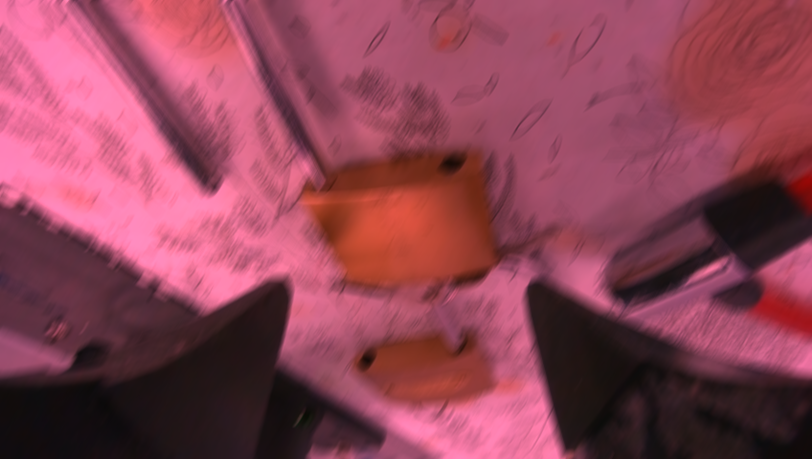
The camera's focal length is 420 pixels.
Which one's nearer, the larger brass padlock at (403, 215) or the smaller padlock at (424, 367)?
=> the larger brass padlock
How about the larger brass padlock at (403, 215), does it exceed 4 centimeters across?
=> yep
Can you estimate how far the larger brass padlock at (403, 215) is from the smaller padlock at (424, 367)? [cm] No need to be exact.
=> 11 centimeters
